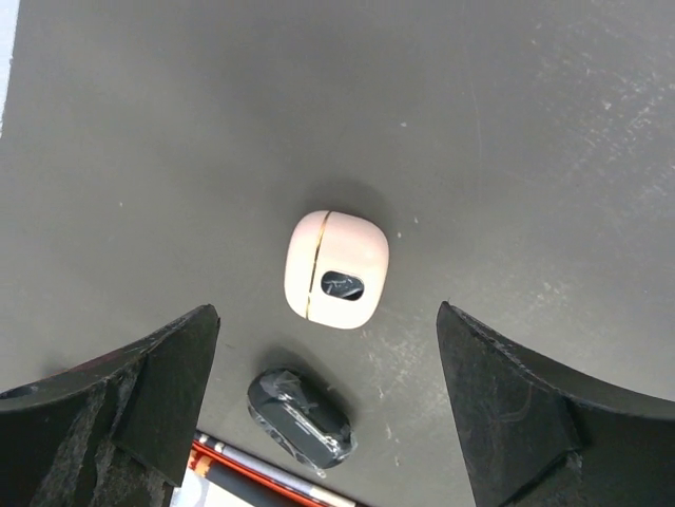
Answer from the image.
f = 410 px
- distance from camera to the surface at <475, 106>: 16.3 centimetres
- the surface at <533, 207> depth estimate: 17.1 centimetres
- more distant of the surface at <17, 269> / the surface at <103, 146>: the surface at <17, 269>
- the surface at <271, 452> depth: 26.4 centimetres
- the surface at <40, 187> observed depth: 22.9 centimetres
